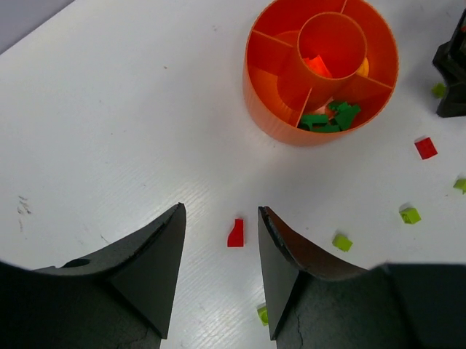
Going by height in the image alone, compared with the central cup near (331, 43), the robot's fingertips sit lower.
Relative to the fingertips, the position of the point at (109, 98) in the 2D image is higher.
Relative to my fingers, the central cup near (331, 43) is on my right.
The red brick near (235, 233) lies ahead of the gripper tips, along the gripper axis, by 8.1 cm.
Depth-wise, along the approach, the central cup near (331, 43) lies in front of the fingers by 20.5 cm.
